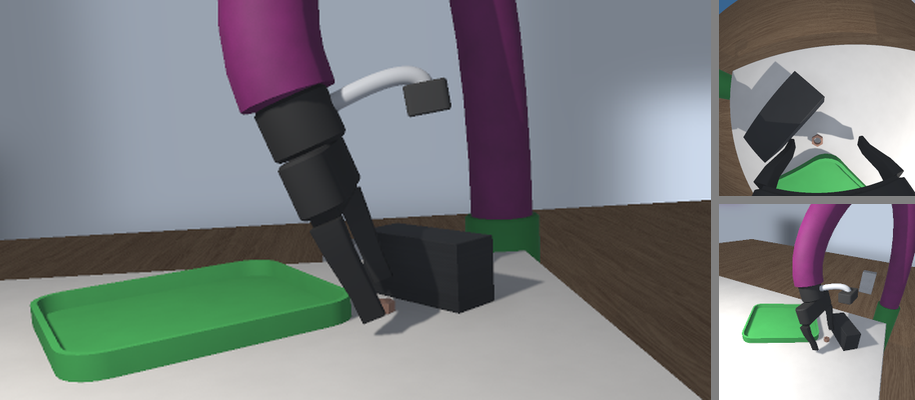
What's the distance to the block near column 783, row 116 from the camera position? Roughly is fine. 10 cm
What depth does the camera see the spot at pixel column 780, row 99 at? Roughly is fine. 10 cm
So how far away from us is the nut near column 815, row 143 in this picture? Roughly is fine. 14 cm
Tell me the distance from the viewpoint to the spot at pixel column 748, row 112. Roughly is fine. 16 cm
